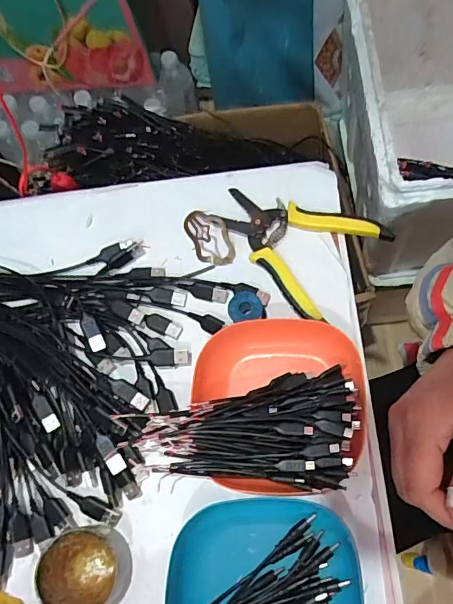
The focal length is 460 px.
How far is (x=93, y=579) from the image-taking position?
371 millimetres

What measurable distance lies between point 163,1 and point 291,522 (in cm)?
99.7

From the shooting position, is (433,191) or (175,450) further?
(433,191)

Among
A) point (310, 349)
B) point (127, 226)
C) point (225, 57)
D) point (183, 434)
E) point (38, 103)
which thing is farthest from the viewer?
point (38, 103)

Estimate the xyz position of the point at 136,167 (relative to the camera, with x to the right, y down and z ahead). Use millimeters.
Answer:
(-124, -191, 718)

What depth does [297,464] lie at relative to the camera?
0.335m

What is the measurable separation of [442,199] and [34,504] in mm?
514

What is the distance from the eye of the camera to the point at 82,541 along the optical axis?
374mm

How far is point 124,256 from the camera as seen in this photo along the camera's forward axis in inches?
18.15

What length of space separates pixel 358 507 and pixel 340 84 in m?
0.711

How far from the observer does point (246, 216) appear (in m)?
0.457

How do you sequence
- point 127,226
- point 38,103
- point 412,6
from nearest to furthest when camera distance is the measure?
point 127,226 → point 412,6 → point 38,103

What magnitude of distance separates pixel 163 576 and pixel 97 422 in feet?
0.443

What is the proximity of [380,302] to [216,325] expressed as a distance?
48.1 centimetres

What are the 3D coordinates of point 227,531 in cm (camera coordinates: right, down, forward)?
(0.3, 18.5, 35.8)

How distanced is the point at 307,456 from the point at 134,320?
0.659ft

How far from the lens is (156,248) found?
472 millimetres

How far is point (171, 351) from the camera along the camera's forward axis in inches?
16.45

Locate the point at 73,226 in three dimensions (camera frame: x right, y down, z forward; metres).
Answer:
(-0.148, -0.072, 0.495)

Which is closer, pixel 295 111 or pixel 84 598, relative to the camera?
pixel 84 598

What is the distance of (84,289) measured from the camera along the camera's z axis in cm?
45.7

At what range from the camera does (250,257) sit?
439mm

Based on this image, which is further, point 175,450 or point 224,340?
point 224,340
